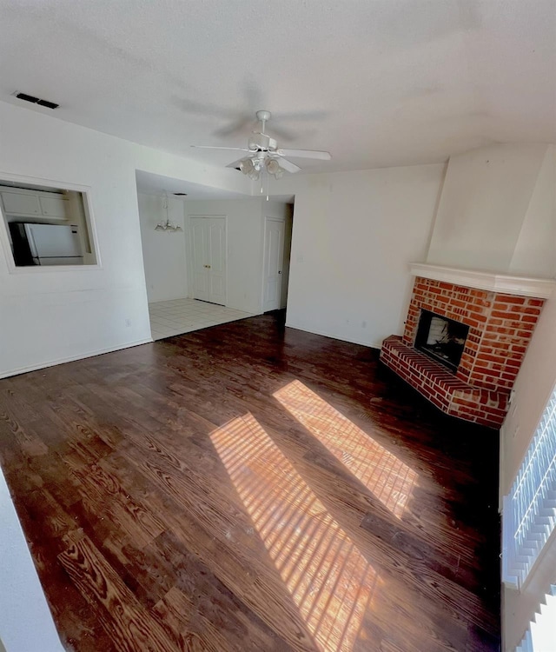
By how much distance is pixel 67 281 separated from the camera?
3.24 meters

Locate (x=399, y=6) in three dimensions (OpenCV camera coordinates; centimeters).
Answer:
(53, -140, 122)

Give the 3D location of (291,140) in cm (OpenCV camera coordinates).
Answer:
(14, -198, 296)

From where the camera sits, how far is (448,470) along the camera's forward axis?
81.4 inches

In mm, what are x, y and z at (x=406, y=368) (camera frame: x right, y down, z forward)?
(1556, 512, 3373)

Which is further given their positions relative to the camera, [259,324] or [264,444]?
[259,324]

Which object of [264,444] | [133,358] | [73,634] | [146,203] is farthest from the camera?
[146,203]

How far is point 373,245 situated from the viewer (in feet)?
13.6

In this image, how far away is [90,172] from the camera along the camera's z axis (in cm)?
319

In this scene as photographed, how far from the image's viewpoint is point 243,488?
1830 millimetres

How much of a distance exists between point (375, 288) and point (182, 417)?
128 inches

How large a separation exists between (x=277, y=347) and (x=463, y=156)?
3.23 meters

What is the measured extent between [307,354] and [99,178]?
341 cm

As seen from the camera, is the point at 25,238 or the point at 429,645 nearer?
the point at 429,645

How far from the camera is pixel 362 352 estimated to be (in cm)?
421

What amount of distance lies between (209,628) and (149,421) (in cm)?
155

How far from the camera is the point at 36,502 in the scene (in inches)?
64.9

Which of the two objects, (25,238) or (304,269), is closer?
(25,238)

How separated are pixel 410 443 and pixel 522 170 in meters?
2.69

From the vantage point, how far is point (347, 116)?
92.2 inches

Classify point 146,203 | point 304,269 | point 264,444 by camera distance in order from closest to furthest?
point 264,444, point 304,269, point 146,203

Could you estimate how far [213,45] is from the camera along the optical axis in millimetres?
1582

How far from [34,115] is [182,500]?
3.71 m
